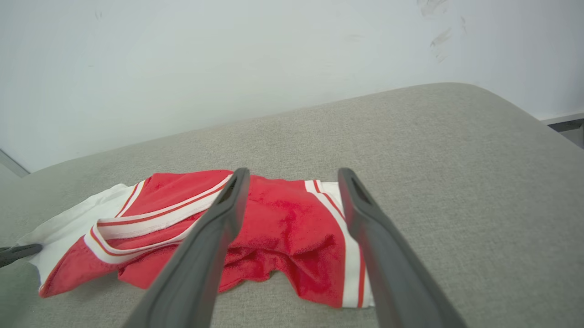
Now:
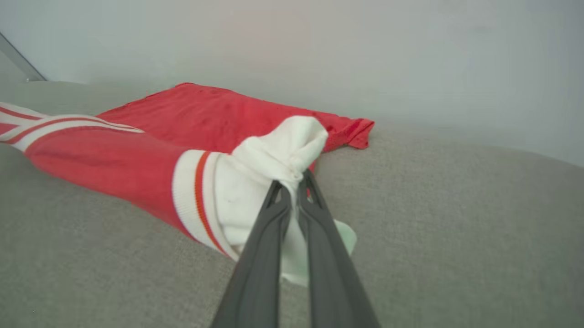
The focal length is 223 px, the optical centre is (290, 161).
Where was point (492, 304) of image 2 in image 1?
[418, 135]
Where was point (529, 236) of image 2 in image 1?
[434, 107]
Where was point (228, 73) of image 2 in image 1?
[225, 107]
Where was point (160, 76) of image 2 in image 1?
[173, 127]
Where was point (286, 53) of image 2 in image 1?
[262, 80]
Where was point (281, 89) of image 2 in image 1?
[265, 106]
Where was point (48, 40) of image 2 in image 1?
[79, 126]
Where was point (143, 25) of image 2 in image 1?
[159, 91]
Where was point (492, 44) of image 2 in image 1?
[383, 32]
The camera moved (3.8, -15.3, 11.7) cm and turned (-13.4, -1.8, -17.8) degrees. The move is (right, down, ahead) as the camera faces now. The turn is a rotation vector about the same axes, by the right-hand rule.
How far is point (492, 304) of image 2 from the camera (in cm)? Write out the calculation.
Match in image 1: (418, 135)
Lens distortion: too large to triangulate
Depth ≈ 15.6 cm
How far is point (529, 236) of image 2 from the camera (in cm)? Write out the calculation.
Match in image 1: (434, 107)
Lens distortion: too large to triangulate
Depth ≈ 19.1 cm
